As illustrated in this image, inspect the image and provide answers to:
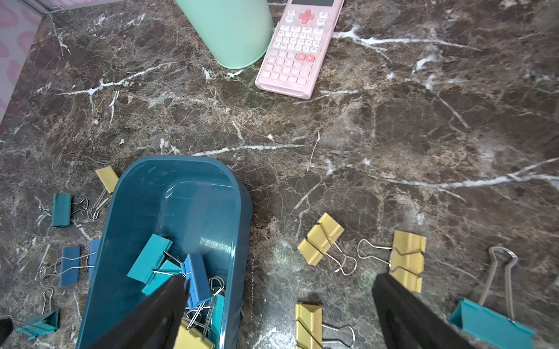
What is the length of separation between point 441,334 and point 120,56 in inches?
21.27

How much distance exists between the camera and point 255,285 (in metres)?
0.234

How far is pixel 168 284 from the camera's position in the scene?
8.3 cm

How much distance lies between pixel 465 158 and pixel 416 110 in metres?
0.069

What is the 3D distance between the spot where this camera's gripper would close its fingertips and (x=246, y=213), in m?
0.122

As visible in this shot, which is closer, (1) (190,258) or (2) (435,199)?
(2) (435,199)

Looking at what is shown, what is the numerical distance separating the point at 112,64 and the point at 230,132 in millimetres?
305

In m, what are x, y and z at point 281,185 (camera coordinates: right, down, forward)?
(0.006, 0.012, 0.250)

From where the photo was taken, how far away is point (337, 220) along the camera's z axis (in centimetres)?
22.6

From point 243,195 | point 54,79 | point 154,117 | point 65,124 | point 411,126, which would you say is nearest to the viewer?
point 243,195

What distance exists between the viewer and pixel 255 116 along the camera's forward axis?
0.278 meters

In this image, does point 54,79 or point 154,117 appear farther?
point 54,79

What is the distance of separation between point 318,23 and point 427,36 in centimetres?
13.4

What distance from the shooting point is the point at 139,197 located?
0.806ft

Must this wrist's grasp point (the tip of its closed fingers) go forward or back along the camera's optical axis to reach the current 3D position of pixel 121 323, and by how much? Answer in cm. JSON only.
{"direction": "back", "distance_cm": 3.0}

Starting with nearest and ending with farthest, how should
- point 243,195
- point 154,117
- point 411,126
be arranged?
1. point 243,195
2. point 411,126
3. point 154,117

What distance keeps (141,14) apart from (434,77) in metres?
0.516

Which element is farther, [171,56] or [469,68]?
[171,56]

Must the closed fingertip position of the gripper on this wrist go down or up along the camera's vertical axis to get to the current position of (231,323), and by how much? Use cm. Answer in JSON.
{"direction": "down", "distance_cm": 8.1}

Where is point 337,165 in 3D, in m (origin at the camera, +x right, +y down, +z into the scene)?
(0.073, -0.012, 0.237)

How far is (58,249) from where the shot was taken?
12.67 inches

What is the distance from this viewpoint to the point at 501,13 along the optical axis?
0.736 ft

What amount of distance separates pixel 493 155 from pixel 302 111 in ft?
0.681

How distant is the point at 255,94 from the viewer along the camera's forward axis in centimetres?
28.5

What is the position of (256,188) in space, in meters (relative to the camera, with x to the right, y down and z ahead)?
(-0.028, 0.016, 0.257)

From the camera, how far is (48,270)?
0.318m

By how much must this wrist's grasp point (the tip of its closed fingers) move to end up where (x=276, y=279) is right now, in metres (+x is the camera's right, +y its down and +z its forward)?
(-0.002, 0.064, 0.135)
